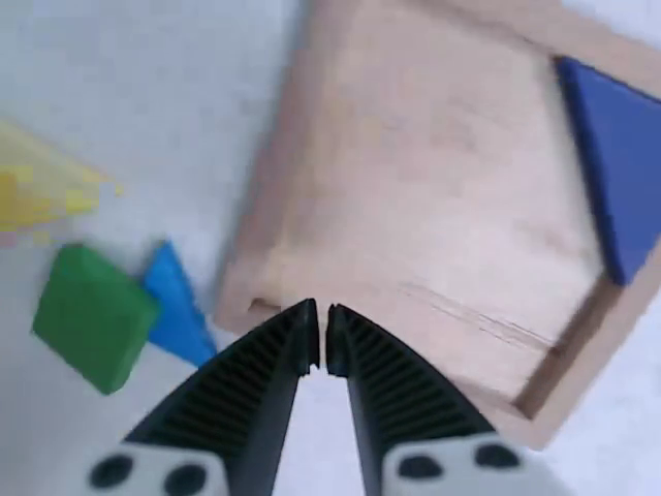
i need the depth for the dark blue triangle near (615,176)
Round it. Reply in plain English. The dark blue triangle near (615,176) lies at roughly 13 cm from the camera.
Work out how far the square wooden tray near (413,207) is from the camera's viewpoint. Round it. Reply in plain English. The square wooden tray near (413,207) has a depth from the camera of 14 cm.
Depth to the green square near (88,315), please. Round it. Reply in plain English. In camera coordinates, the green square near (88,315) has a depth of 15 cm.
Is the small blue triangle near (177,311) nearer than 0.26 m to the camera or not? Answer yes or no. Yes
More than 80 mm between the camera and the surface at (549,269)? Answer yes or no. Yes
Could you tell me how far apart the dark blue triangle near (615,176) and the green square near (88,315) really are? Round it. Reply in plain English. The dark blue triangle near (615,176) and the green square near (88,315) sit about 16 cm from each other.
